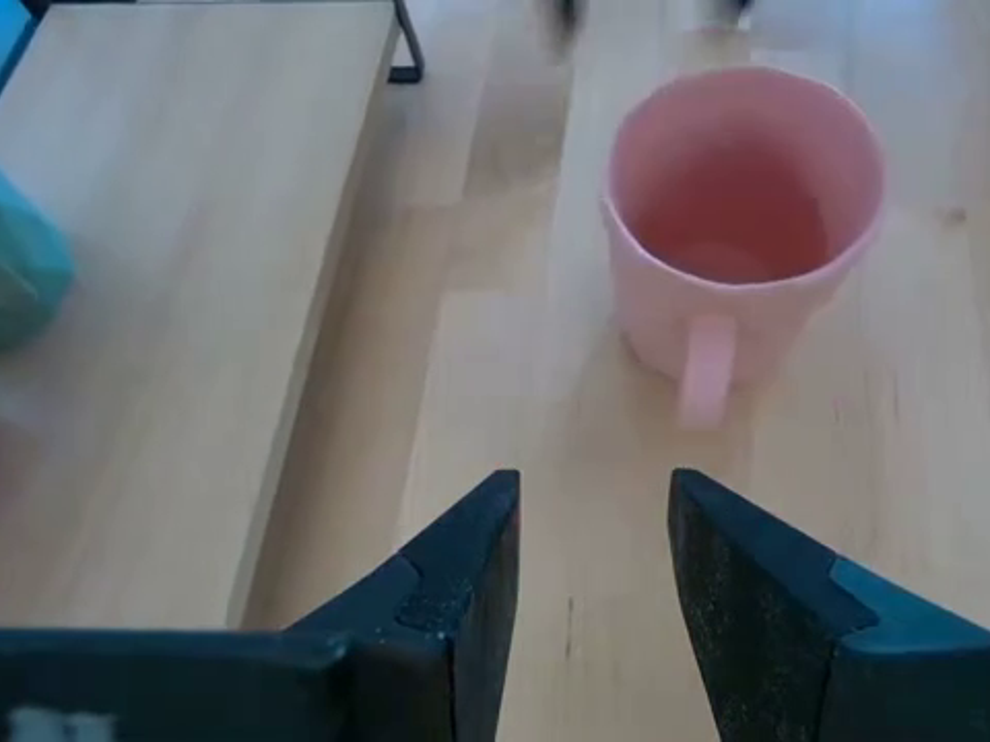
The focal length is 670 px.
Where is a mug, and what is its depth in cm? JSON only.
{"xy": [745, 178], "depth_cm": 26.0}
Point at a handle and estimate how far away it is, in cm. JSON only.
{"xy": [710, 359], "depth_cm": 21.7}
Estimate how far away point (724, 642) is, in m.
0.083
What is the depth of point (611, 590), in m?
0.252
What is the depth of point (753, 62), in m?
0.348
